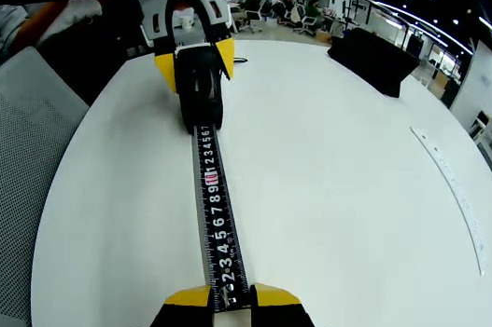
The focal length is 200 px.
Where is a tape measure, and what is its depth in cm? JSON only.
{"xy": [222, 255], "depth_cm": 12.7}
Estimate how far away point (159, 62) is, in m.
0.166
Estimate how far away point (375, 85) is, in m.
0.302
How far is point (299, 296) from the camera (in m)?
0.119
